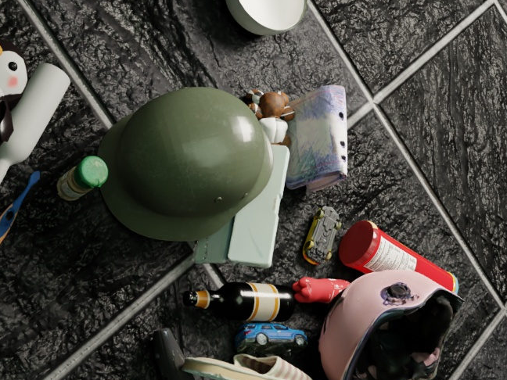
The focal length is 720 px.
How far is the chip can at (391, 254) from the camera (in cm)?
127.1
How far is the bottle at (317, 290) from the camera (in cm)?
121.4
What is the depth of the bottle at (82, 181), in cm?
99.5
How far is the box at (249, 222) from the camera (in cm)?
110.7
